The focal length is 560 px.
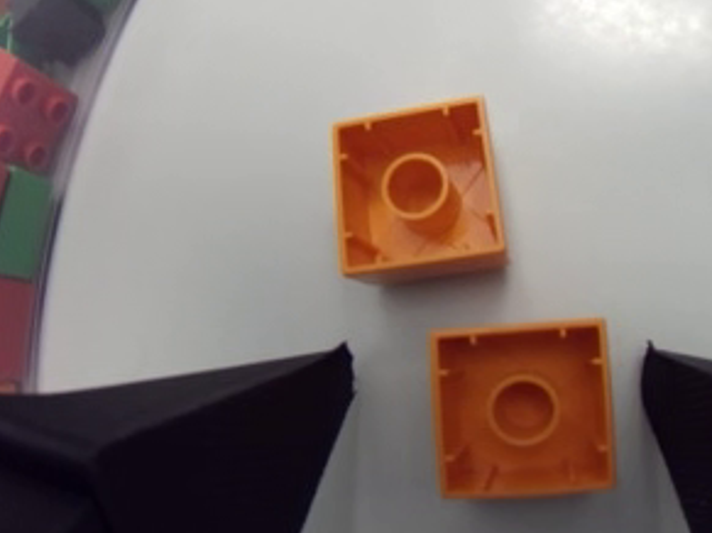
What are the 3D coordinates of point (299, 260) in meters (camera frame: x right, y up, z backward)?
(-0.014, 0.001, -0.135)

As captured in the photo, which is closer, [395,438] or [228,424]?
[228,424]

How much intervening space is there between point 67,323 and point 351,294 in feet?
0.32

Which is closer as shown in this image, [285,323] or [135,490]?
[135,490]

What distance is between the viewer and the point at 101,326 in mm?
154

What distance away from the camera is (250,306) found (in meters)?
0.14

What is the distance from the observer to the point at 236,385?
0.08 meters

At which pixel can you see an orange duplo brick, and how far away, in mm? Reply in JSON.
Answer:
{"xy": [519, 407], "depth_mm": 98}

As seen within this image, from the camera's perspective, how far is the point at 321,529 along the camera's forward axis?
12.4 cm

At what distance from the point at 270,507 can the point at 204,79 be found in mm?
120

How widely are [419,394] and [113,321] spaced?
9.2cm

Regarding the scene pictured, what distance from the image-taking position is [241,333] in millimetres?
137

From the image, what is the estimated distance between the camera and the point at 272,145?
142 mm

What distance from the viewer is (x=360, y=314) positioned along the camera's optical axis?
128 millimetres

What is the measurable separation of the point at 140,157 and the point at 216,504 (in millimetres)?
117

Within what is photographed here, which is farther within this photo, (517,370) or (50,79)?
(50,79)

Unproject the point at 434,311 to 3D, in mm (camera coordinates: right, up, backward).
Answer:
(17, -10, -122)

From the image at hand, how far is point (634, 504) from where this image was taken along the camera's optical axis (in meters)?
0.10
